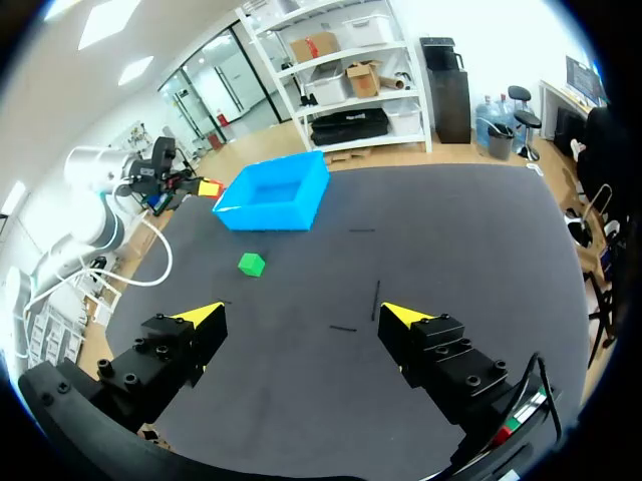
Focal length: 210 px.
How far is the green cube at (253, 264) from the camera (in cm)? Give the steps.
Physical size ≈ 4.9 cm
Edges: (238, 260), (264, 268)
Apparent size = √((264 − 238)² + (268 − 260)²) = 27 px
Depth = focal length × physical size / apparent size = 210 × 4.9 / 27 = 38.1 cm
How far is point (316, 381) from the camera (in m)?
0.215
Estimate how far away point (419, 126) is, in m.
1.441
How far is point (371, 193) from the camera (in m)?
0.393
